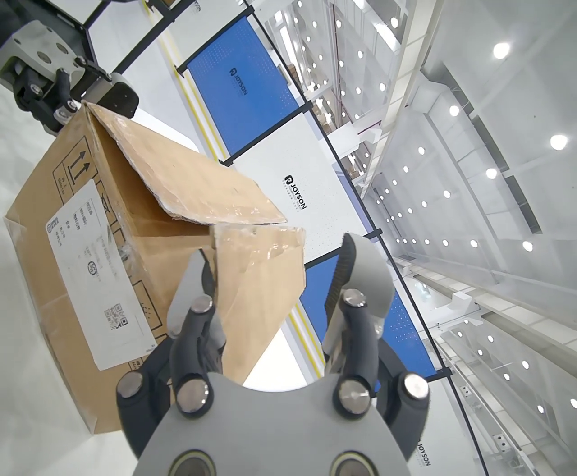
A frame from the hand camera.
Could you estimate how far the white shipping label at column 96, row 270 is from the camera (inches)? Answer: about 5 inches
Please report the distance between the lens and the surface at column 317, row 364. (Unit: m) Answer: about 2.20 metres
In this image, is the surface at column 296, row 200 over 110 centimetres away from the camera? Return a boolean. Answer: true
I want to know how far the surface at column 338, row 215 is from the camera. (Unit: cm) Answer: about 224 centimetres
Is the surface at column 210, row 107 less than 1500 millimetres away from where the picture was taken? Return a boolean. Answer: false
